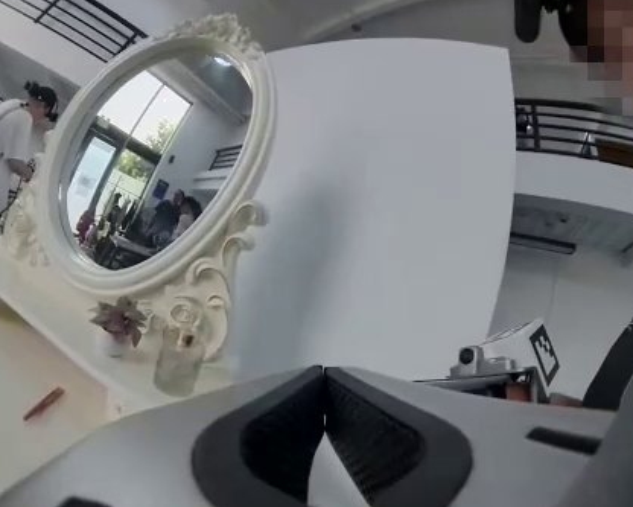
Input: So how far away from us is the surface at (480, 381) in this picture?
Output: 0.143 m.
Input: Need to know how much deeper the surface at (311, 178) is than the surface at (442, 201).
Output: 0.293 m.
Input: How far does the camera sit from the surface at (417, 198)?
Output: 0.552 m.
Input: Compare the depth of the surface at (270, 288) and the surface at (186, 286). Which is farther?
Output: The surface at (270, 288).
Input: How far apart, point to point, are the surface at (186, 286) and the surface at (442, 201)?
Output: 0.586 m.
